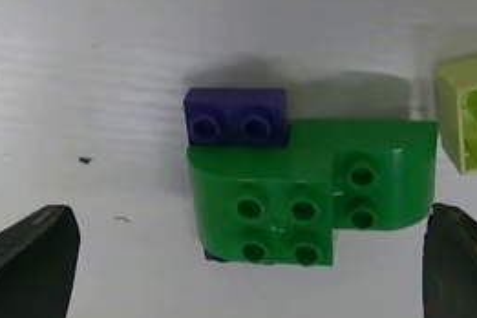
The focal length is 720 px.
To bring the green curved brick seen at (307, 194) to the blue brick seen at (234, 119), should the robot move it toward the left or the right side of the image? left
Robot gripper fingers open to 2 in: is the blue brick seen at (234, 119) too wide to fit between them? (yes/no) no
Vertical direction only, in the image: which way is the blue brick seen at (234, 119) from the green curved brick seen at (307, 194), up or down? up
